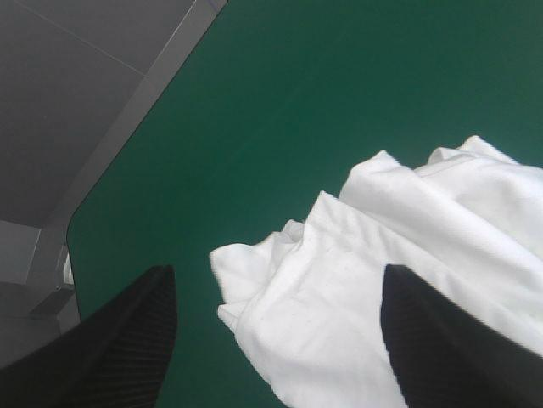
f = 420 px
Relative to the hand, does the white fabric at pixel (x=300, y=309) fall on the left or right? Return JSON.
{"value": "right"}
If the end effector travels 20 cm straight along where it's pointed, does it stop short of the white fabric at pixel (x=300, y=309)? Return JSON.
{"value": false}
